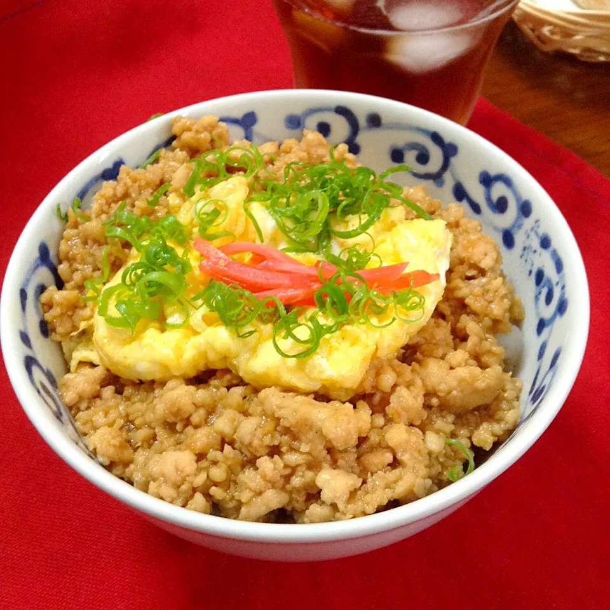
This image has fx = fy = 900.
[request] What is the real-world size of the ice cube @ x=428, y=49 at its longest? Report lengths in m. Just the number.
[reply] 0.031
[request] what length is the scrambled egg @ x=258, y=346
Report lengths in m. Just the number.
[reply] 0.099
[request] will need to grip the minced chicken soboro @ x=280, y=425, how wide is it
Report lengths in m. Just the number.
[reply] 0.121
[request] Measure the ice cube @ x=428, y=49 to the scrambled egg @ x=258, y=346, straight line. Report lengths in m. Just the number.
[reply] 0.139
